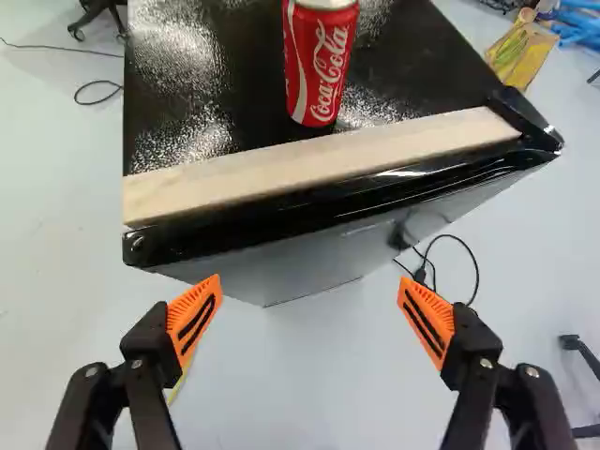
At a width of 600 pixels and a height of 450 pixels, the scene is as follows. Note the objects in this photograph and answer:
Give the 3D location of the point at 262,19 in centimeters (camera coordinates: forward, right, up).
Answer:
(31.8, -6.8, 31.3)

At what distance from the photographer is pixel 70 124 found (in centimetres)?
115.6

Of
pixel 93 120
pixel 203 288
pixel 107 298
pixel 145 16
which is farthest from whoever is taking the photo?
pixel 93 120

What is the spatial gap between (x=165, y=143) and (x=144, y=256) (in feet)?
0.393

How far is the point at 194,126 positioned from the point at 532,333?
1452mm

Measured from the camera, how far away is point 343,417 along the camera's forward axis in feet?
2.674

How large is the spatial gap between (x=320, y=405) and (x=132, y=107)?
3.254ft

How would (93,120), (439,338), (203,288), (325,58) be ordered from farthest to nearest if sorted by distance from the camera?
(93,120)
(325,58)
(203,288)
(439,338)

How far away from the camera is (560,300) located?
103.5 cm

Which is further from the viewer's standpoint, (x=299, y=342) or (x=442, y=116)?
(x=299, y=342)

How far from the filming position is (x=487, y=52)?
1.691 metres

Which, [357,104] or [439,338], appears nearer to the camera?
[439,338]

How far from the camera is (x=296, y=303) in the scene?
93.1cm

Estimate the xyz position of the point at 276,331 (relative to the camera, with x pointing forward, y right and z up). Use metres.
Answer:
(0.871, -0.128, -0.376)

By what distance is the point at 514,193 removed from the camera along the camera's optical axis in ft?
4.028

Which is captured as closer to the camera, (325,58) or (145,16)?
(325,58)

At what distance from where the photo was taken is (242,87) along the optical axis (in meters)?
0.267

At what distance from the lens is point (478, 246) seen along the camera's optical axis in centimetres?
110.5

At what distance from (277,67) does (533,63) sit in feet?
6.873

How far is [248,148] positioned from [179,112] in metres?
0.094

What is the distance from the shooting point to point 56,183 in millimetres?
1026

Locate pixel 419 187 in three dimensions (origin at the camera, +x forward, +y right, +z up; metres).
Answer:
(0.253, 0.125, 0.053)

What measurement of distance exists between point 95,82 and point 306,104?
1818 mm
